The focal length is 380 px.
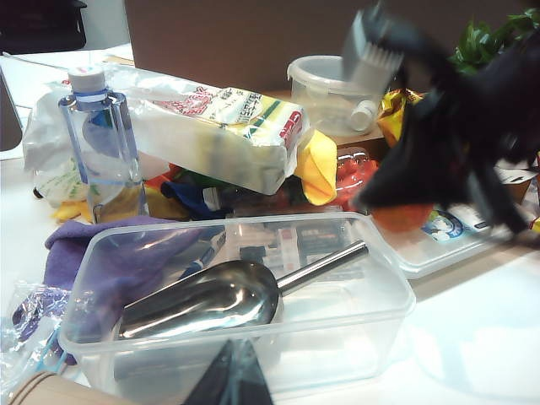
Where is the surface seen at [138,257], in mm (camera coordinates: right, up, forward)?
(-147, -58, 408)

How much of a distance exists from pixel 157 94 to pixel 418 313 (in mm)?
387

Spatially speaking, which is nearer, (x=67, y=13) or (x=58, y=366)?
(x=58, y=366)

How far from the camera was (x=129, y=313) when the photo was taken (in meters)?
0.391

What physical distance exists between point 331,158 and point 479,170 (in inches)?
10.90

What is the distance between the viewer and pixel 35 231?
20.61 inches

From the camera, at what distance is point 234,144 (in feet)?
1.320

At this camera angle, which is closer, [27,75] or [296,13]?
[296,13]

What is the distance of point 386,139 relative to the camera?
0.593 metres

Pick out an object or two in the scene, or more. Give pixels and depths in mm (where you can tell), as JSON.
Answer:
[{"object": "transparent plastic box", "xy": [396, 279]}, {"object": "metal ice scoop", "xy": [212, 295], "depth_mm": 396}, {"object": "purple cloth", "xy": [66, 260], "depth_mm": 407}]

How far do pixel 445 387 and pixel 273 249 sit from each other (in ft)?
0.751

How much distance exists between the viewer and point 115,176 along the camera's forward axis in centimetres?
42.8

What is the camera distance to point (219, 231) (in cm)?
40.2

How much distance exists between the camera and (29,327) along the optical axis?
354 mm

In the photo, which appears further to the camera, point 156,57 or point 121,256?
point 156,57

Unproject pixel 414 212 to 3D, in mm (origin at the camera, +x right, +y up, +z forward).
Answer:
(162, -10, 453)

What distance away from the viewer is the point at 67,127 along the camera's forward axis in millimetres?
388

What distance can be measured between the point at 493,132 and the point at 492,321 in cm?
29.7
